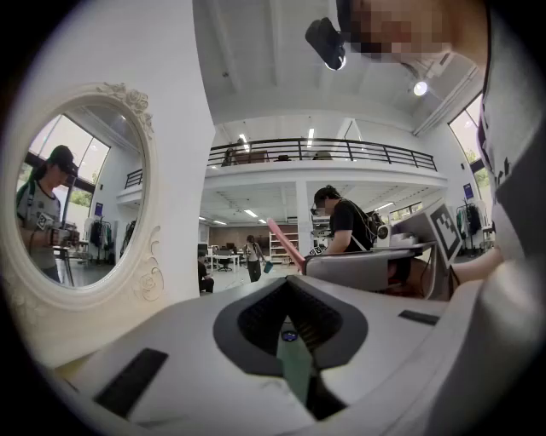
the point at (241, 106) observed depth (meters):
2.90
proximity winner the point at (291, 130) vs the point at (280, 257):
point at (291, 130)
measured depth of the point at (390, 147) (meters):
2.90
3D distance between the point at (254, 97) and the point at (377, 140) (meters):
4.07
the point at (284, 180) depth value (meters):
2.75
